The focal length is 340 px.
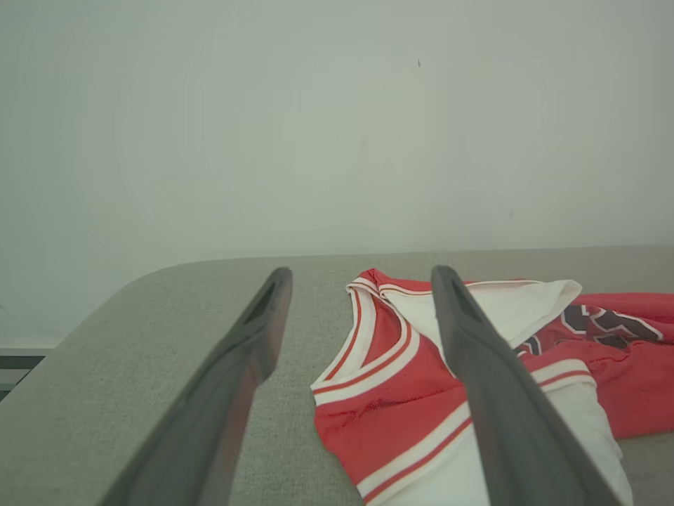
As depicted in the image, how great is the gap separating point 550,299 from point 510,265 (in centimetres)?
16.3

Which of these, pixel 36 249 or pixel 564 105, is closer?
pixel 564 105

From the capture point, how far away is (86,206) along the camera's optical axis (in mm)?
651

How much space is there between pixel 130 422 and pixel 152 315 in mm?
158

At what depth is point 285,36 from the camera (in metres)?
0.53

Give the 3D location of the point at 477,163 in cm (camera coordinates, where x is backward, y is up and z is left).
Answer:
(-59.0, 15.7, -24.7)

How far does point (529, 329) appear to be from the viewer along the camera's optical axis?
257mm

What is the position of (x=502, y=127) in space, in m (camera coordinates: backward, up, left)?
(-0.566, 0.211, -0.279)

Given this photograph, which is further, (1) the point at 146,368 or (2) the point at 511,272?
(2) the point at 511,272

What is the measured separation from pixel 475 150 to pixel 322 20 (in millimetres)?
317

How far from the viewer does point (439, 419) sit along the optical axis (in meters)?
0.21

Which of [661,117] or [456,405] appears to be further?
[661,117]

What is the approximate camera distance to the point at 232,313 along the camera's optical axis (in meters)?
0.37

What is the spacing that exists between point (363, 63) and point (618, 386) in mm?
526

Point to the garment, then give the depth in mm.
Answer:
[400,393], 234 mm

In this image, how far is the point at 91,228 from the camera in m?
0.67

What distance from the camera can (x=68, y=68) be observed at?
0.57 meters

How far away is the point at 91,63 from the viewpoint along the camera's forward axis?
0.56 metres
